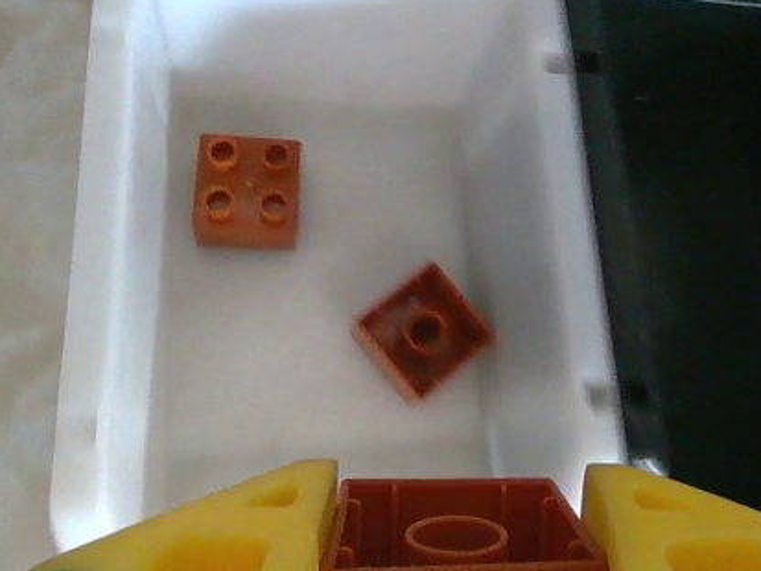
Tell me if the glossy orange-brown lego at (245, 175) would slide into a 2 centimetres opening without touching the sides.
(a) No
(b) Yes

a

